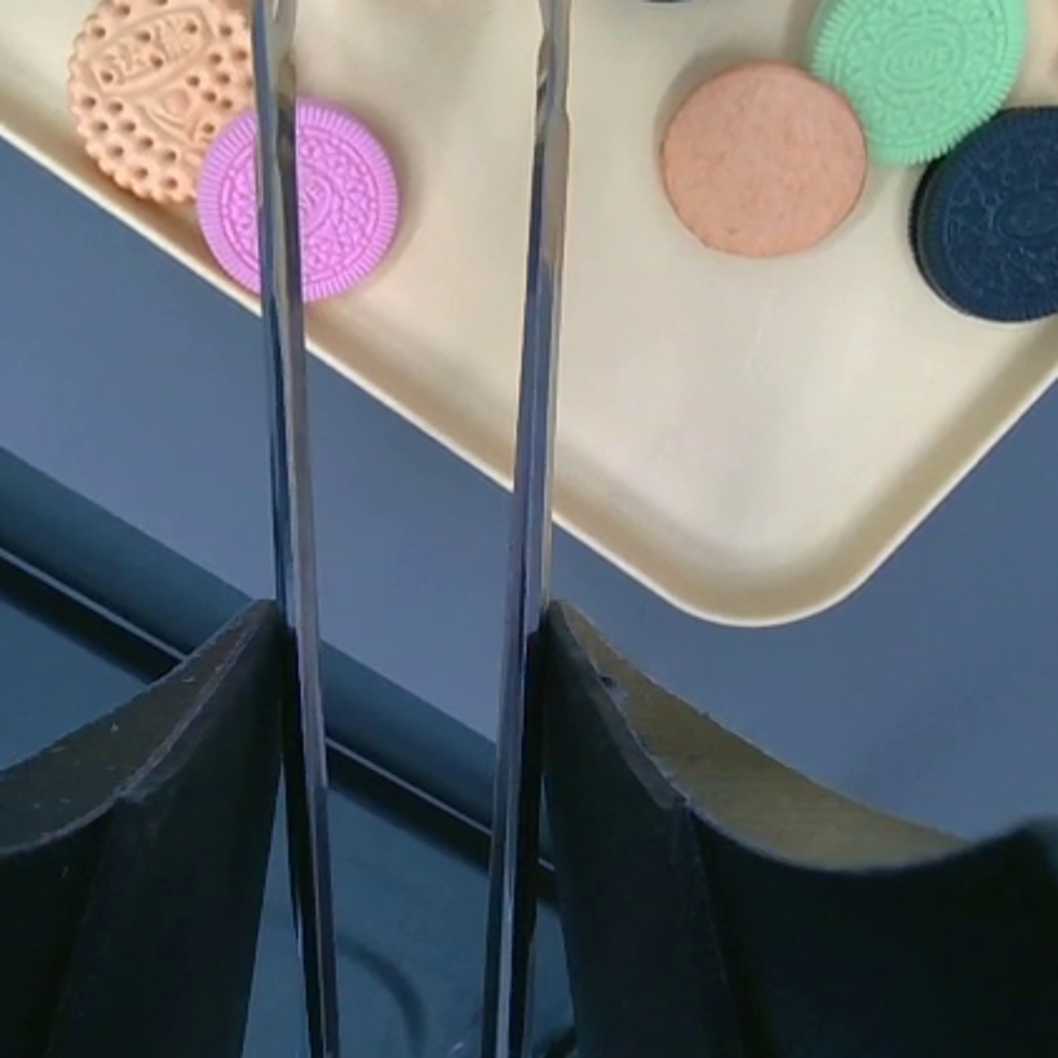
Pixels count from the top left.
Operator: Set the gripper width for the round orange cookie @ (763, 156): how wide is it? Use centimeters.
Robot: 4.2 cm
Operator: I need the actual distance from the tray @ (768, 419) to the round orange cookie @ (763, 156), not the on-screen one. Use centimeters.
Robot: 6.4 cm
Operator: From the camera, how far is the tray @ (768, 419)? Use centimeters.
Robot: 24.1 cm
